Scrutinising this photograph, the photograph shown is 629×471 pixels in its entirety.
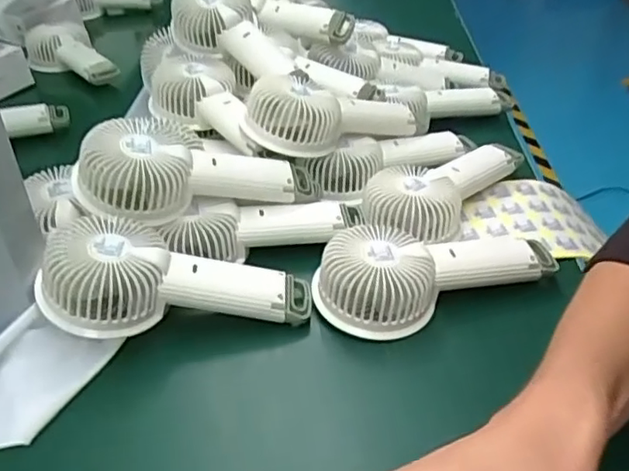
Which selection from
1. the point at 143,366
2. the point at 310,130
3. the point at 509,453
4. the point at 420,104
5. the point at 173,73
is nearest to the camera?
the point at 509,453

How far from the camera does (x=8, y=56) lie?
72.8 cm

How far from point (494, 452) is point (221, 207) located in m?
0.31

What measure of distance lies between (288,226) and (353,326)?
10.5cm

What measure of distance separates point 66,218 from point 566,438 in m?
0.40

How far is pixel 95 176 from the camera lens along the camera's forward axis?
1.459ft

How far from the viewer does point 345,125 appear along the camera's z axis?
0.55 m

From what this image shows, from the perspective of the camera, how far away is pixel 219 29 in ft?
1.99

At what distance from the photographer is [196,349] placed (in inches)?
16.32

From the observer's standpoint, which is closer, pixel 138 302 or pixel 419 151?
pixel 138 302

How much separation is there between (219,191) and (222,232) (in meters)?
0.03

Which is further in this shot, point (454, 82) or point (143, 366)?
point (454, 82)

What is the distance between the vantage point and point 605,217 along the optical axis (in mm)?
1724

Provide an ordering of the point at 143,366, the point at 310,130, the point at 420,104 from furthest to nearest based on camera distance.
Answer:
1. the point at 420,104
2. the point at 310,130
3. the point at 143,366

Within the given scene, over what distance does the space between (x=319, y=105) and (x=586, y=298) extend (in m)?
0.28

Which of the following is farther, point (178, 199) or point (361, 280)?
point (178, 199)

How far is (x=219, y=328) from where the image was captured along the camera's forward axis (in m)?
0.42

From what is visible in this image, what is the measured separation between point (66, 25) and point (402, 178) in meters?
0.56

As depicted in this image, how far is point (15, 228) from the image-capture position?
39.9cm

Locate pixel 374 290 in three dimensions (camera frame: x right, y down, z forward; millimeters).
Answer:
(42, 38, 417)

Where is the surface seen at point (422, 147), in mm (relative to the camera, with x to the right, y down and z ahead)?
(104, -85, 584)

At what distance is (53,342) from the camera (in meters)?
0.41

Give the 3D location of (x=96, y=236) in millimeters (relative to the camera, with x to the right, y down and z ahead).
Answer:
(-145, 1, 404)
